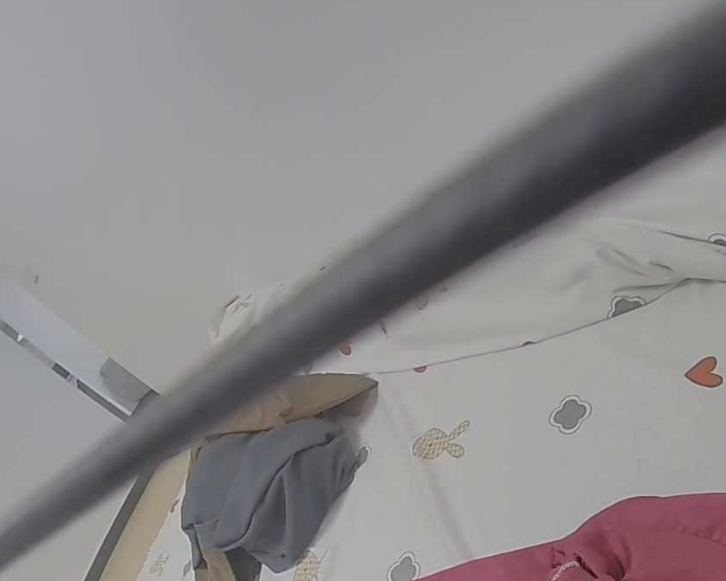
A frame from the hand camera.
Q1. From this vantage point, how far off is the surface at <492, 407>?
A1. About 20.8 inches.

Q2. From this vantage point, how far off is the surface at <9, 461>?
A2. About 106.5 inches.

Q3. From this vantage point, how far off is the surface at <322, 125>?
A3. About 43.5 inches.

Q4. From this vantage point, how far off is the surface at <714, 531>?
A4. About 9.2 inches.

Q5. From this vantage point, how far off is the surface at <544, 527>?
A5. About 13.8 inches.

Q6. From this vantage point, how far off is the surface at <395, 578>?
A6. About 16.6 inches.

